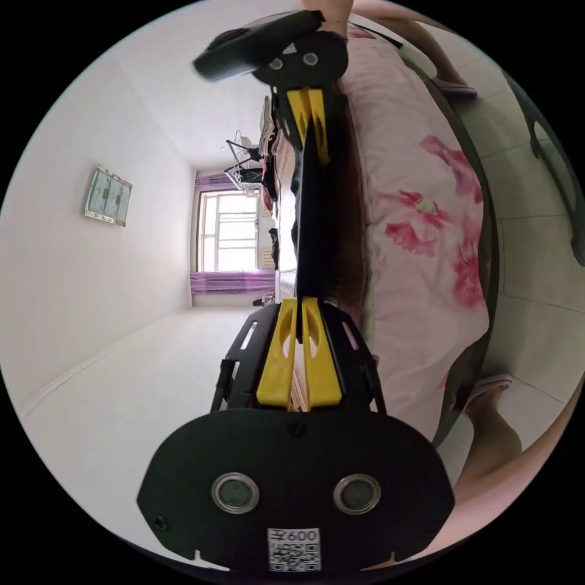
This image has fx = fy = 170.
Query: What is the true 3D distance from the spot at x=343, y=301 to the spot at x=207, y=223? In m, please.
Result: 5.09 meters
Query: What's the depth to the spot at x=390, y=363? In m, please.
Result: 0.24 meters
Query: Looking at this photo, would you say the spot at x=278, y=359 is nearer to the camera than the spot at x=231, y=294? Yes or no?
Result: Yes
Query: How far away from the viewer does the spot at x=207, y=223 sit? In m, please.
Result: 4.16 meters
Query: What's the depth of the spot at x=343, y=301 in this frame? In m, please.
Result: 0.31 meters
